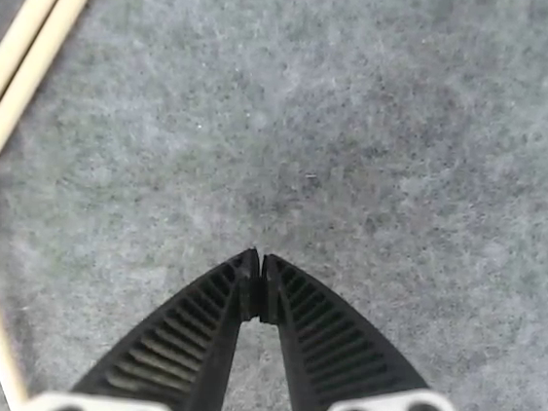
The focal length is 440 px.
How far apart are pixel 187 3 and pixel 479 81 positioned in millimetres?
92

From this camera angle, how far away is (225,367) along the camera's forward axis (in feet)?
0.33

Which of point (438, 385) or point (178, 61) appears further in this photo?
point (438, 385)

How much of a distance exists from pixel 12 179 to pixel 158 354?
82 mm

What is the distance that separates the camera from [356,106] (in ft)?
0.44

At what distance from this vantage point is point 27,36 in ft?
0.41

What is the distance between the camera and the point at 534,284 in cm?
14.6

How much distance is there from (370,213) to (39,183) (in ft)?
0.34

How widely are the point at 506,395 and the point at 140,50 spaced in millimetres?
168

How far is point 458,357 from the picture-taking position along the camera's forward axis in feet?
0.49

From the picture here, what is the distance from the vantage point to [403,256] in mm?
143

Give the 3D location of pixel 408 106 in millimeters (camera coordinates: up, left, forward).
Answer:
(31, -42, 135)

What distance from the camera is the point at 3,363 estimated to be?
0.449ft

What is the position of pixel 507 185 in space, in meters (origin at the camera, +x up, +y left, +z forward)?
(0.006, -0.076, 0.140)

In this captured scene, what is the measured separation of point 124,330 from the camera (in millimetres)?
144

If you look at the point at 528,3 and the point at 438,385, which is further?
the point at 438,385

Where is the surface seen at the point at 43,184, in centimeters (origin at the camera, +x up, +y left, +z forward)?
(0.6, 6.9, 13.6)

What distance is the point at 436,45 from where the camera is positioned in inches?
5.19

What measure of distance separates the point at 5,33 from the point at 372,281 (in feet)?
0.44
